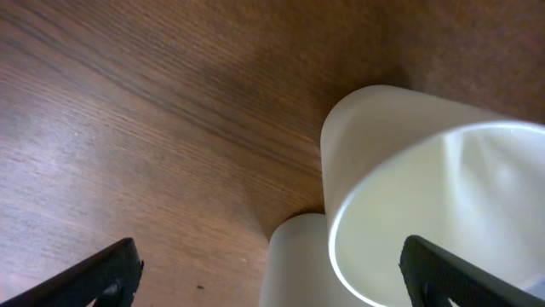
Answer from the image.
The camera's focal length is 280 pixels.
depth reading for point 529,16: 13.2 centimetres.
nearer the camera, point 129,275 or point 290,142: Point 129,275.
range to point 321,114: 15.4 centimetres.
point 380,83 z-depth: 14.6 centimetres.
point 441,160 observed depth: 15.7 centimetres.
depth at point 77,114: 15.3 centimetres.
